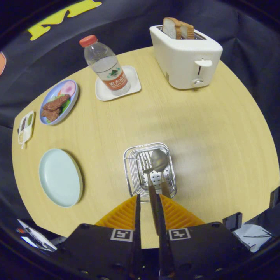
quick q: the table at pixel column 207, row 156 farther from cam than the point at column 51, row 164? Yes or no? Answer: No
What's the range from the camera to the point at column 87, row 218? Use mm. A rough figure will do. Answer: Around 292 millimeters
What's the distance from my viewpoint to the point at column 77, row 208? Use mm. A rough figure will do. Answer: Around 304 millimeters
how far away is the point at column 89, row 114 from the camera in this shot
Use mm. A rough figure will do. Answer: Around 360 millimeters
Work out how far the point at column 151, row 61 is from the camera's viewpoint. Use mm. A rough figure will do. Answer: Around 364 millimeters
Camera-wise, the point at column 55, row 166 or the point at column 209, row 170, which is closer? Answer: The point at column 209, row 170
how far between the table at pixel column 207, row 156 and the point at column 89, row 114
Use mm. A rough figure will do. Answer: Around 356 millimeters
